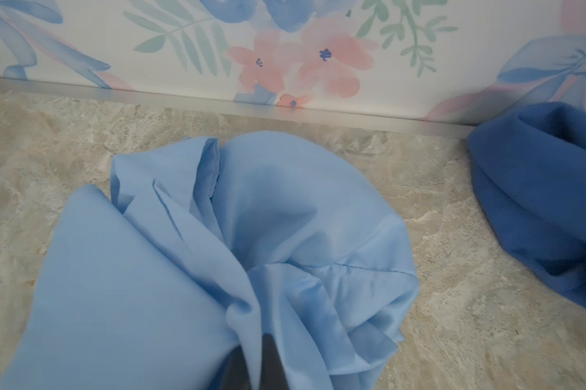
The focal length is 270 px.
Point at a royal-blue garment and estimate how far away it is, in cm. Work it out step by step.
Pixel: (557, 166)
Opposite edges: (554, 102), (554, 289)
Apparent size = 289 - 102 = 187 px
Actual size ≈ 15.7 cm
Distance from the camera = focal length × actual size / apparent size = 270 × 15.7 / 187 = 22.7 cm
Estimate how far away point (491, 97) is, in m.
0.286
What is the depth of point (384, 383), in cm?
22.4
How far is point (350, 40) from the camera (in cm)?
25.0
